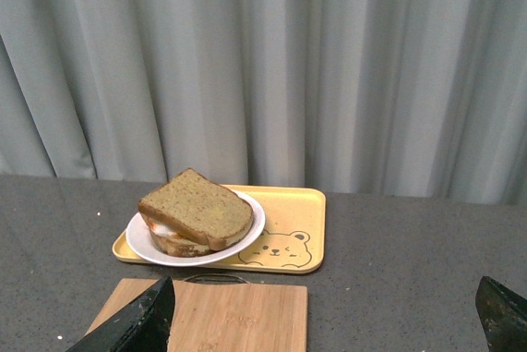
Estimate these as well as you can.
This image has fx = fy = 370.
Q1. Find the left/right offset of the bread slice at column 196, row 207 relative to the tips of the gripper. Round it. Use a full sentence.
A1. The side-to-side move that centers the gripper on the bread slice at column 196, row 207 is 14 centimetres left.

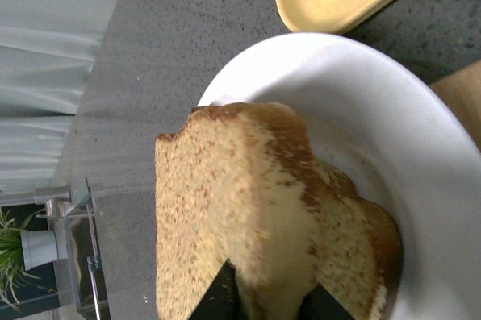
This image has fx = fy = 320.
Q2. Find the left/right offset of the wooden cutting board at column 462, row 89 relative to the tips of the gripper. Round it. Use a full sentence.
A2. The side-to-side move that centers the gripper on the wooden cutting board at column 462, row 89 is 7 centimetres right.

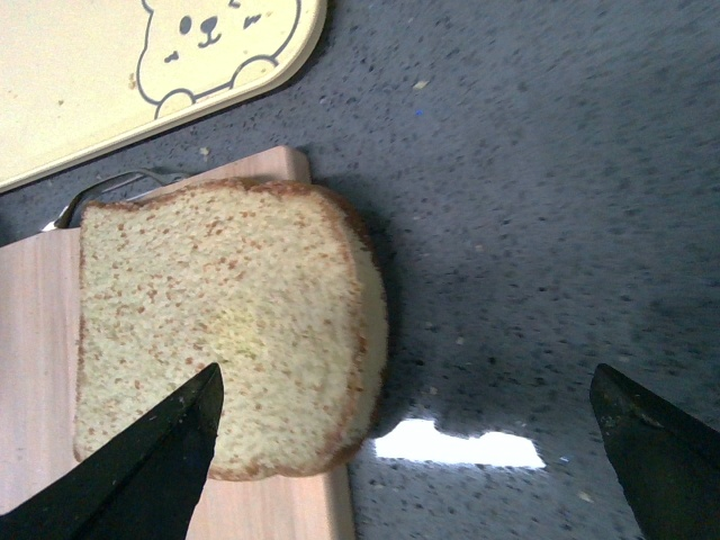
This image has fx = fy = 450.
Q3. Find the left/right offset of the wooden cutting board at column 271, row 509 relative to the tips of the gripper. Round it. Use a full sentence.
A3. The side-to-side move that centers the gripper on the wooden cutting board at column 271, row 509 is 4 centimetres left.

